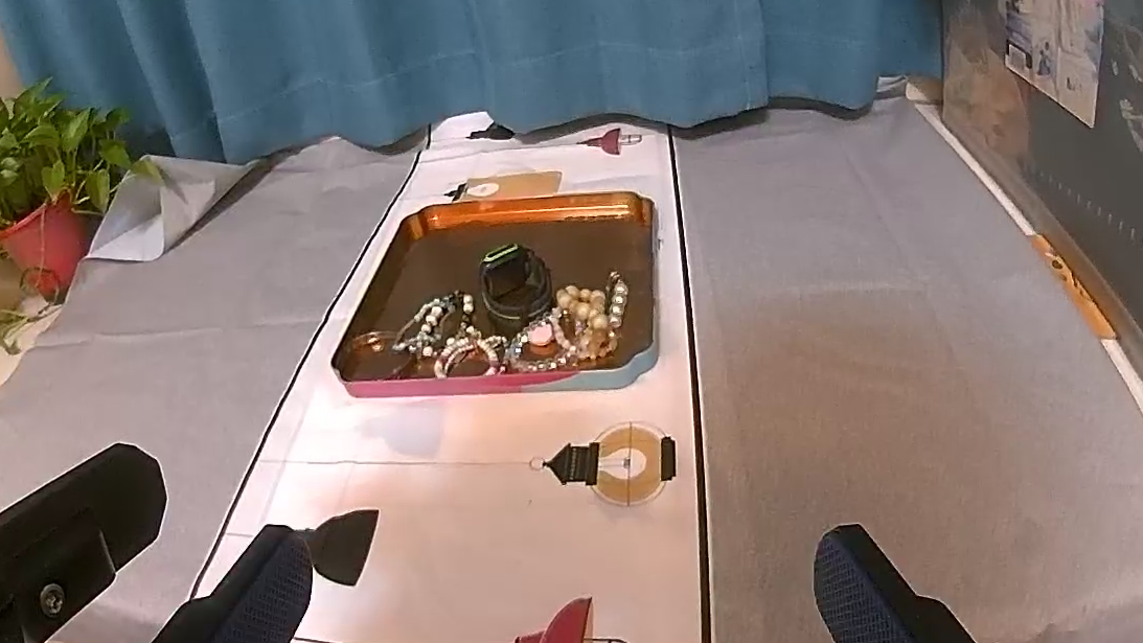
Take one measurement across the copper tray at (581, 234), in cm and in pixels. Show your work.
True size ≈ 25.5 cm
Edge pixels: (361, 302), (653, 286)
Size in the image = √((653 - 361)² + (302 - 286)²) = 292 px
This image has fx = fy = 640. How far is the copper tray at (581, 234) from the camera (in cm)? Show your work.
Depth = focal length × true size / size in the image = 640 × 25.5 / 292 = 55.9 cm
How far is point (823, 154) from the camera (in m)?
0.656
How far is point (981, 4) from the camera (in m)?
0.493
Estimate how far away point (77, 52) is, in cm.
68.3
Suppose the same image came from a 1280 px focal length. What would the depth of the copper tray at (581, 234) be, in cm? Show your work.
Depth = focal length × true size / size in the image = 1280 × 25.5 / 292 = 111.8 cm
